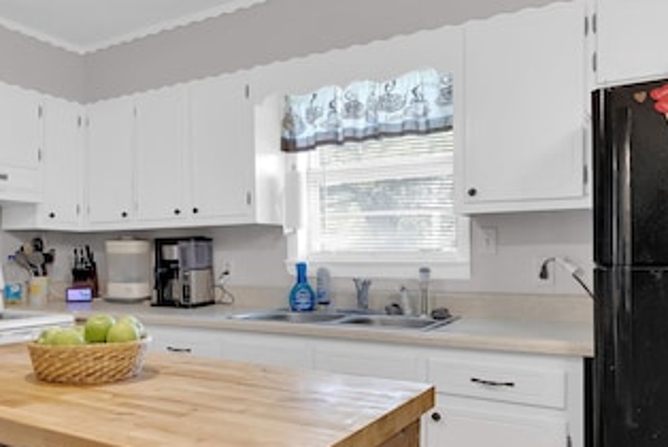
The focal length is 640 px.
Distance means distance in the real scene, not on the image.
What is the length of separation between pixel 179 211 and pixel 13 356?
193 centimetres

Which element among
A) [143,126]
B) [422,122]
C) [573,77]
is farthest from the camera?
[143,126]

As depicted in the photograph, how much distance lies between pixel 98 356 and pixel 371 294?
2023 millimetres

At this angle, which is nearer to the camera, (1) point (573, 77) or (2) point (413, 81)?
(1) point (573, 77)

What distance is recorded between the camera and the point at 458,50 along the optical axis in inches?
109

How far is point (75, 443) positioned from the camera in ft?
2.93

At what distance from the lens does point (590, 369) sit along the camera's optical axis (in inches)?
83.3

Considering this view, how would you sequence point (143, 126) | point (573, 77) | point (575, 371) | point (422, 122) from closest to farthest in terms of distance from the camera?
point (575, 371) → point (573, 77) → point (422, 122) → point (143, 126)

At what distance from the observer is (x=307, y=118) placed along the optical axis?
3.31 meters

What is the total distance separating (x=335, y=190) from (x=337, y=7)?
90 cm

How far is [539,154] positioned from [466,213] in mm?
361

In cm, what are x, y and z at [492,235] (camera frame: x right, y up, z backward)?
(68, -6, -293)

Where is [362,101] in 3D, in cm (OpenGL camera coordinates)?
(12, 58, -316)

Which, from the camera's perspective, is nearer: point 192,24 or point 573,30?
point 573,30

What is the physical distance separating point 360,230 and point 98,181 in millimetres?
1623

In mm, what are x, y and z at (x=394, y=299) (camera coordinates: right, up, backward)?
(276, -366, -3088)

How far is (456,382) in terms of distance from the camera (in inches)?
90.9

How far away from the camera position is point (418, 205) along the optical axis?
3178 mm

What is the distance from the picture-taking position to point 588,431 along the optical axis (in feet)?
6.89

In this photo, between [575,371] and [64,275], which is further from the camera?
[64,275]

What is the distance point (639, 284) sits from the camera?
189 centimetres

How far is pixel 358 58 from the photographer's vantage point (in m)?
3.00

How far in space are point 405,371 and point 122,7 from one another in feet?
8.21
